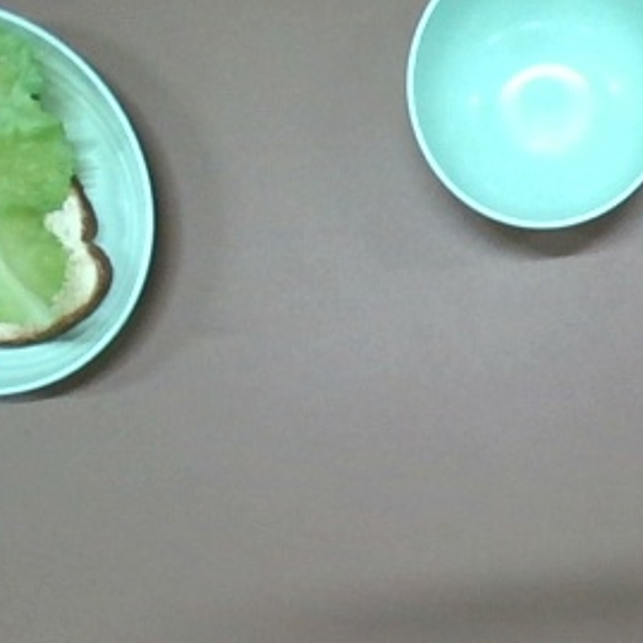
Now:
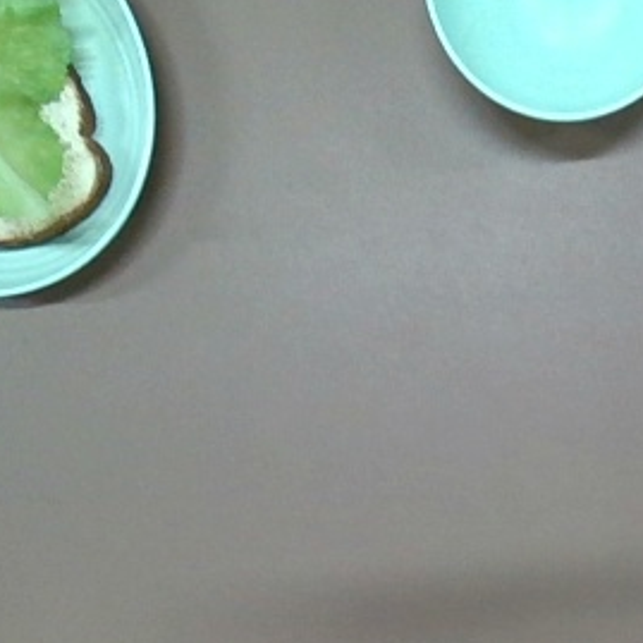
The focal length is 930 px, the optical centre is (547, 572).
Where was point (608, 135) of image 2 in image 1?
[586, 235]
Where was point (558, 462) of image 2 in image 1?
[542, 543]
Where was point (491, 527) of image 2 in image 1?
[478, 605]
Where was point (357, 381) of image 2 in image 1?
[348, 468]
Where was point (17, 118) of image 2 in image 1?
[23, 228]
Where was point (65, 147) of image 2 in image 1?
[68, 252]
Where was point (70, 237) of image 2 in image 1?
[72, 335]
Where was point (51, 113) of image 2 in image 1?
[54, 221]
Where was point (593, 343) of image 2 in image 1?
[575, 429]
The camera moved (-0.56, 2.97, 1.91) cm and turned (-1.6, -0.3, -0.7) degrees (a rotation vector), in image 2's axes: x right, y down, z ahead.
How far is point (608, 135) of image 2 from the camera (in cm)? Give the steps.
Same point in image 1: (586, 235)
Lens distortion: small
With the camera's turn undone = (586, 235) rotated by (1.6, 0.3, 0.7) degrees = (596, 206)
Disparity in y = 206 - 135 = 71 px
Pixels from centre = 206 - 572 = -366 px
Depth = (focal length · move down - pixels from centre · move ahead) / disparity = (930 · 2.97 - (-366) · 1.91) / 71 = (2762.1 - (-699.06)) / 71 = 3461.16 / 71 = 48.7 cm
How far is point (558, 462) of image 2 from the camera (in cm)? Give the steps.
Same point in image 1: (542, 543)
Lens distortion: small
With the camera's turn undone = (542, 543) rotated by (1.6, 0.3, 0.7) degrees = (547, 517)
Disparity in y = 517 - 462 = 55 px
Pixels from centre = 517 - 572 = -55 px
Depth = (focal length · move down - pixels from centre · move ahead) / disparity = (930 · 2.97 - (-55) · 1.91) / 55 = (2762.1 - (-105.05)) / 55 = 2867.15 / 55 = 52.1 cm
